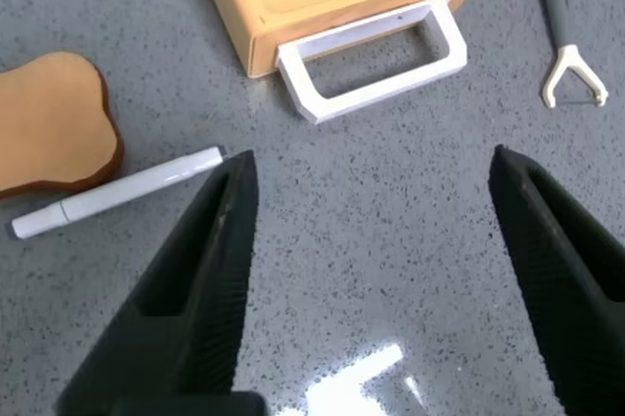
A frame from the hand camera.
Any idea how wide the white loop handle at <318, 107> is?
That'd be about 6.0 cm.

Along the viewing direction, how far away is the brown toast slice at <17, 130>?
About 30.2 cm from the camera.

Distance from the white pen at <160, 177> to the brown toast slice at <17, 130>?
Roughly 9.4 cm in a straight line.

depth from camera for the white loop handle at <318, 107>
33.1 cm or so.

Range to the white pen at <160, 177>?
Maybe 32.5 cm.

